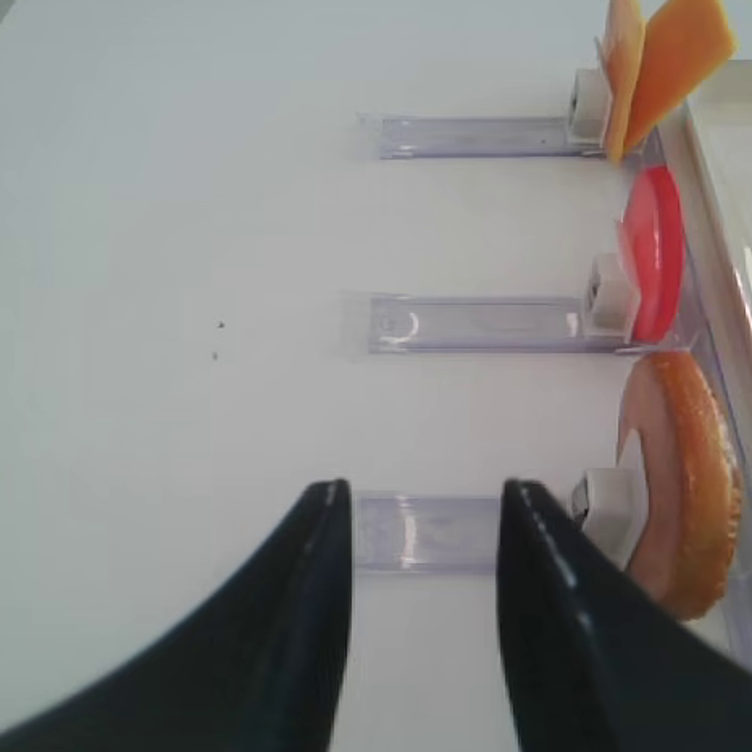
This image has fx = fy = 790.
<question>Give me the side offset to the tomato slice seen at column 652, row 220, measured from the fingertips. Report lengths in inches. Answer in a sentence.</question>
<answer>The left/right gap between the gripper fingers and the tomato slice seen at column 652, row 220 measures 4.0 inches to the right.</answer>
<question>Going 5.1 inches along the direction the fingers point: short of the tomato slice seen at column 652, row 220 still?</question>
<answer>yes</answer>
